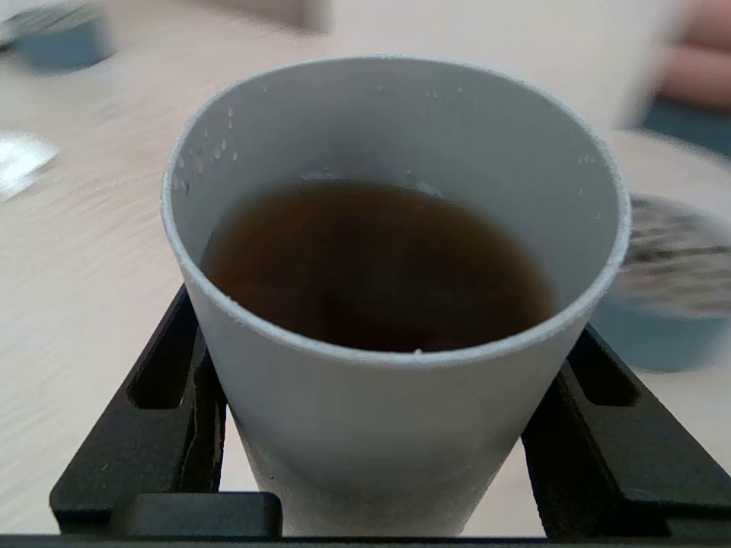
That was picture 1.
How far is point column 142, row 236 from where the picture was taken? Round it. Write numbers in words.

thirty-nine centimetres

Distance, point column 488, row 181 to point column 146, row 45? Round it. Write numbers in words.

seventy-seven centimetres

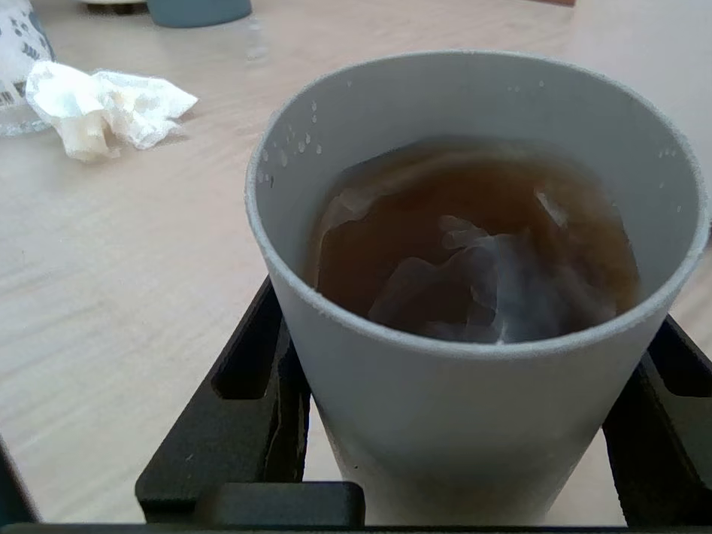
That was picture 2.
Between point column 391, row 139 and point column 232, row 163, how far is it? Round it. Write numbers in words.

twenty-four centimetres

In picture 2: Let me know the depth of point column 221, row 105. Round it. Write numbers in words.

forty-two centimetres

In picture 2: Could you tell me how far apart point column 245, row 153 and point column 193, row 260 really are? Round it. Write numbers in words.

twelve centimetres

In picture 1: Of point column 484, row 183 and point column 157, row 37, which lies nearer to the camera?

point column 484, row 183

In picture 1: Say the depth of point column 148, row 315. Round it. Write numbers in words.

thirty-three centimetres

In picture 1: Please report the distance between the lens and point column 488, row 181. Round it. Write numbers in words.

twelve centimetres

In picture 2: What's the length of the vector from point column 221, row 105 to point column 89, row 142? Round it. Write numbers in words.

eleven centimetres

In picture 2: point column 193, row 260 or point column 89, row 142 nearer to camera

point column 193, row 260

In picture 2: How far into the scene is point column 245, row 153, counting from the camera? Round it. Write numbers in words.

thirty-five centimetres

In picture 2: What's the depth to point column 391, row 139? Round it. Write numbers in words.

twelve centimetres

